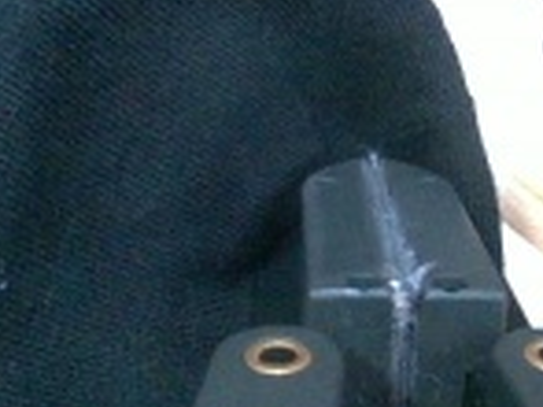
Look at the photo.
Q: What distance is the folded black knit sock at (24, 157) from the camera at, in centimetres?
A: 8.3
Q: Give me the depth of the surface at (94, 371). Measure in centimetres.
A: 8.7
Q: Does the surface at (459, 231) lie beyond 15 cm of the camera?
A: no
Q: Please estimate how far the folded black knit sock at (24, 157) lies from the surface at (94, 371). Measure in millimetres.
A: 24
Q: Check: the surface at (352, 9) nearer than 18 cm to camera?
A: yes
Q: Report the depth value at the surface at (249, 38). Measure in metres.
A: 0.089
